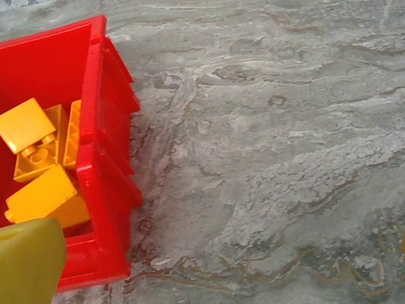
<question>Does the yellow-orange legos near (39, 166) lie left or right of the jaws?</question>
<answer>left</answer>
